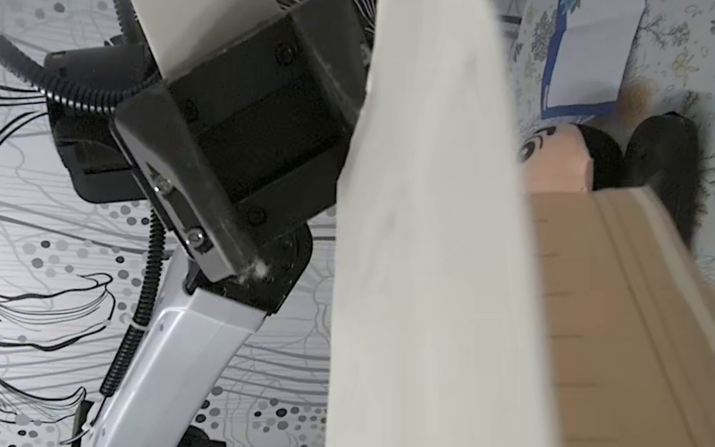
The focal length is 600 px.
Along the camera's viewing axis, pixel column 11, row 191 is 679 mm out.
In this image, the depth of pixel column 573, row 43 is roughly 638 mm.
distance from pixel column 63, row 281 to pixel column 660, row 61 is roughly 680 mm
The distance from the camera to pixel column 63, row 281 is 725 mm.
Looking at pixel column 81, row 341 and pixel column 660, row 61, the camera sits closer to pixel column 660, row 61.
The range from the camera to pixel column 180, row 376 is 375 mm.
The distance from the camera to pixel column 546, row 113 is 658 mm.
